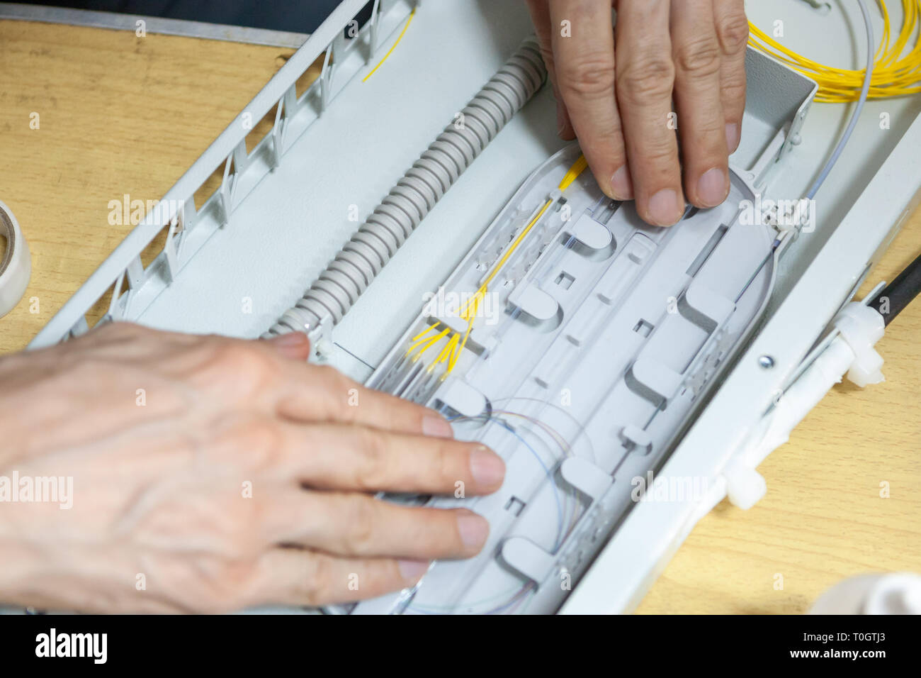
(1) The grey corrugated conduit is how far from the camera?
Solution: Around 63.1 centimeters.
(2) Could you estimate how far the cable clamp at (x=862, y=341) is from the camera?
Solution: I'd estimate 60.7 centimeters.
(3) How far away from the viewer does point (x=582, y=164) sit?
Solution: 64.7 centimeters from the camera.
